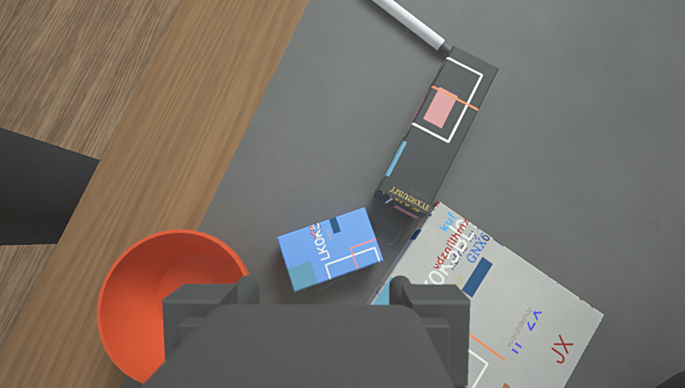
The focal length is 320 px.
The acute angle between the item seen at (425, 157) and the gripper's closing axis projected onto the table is 62 degrees.
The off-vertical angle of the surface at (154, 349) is 27 degrees.
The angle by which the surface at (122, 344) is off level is 77 degrees.
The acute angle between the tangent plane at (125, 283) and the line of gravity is 20 degrees.
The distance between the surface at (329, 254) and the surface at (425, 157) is 8 cm.
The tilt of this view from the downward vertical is 8 degrees.
